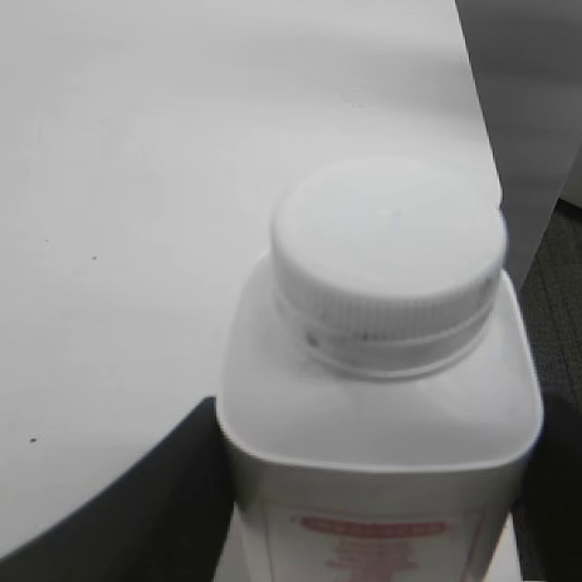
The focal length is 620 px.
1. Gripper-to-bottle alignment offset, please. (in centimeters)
left by 0.0; up by 1.7
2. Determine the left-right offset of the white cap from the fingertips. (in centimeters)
right by 0.1
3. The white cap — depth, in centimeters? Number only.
9.8
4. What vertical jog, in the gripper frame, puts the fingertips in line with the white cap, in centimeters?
up by 4.3
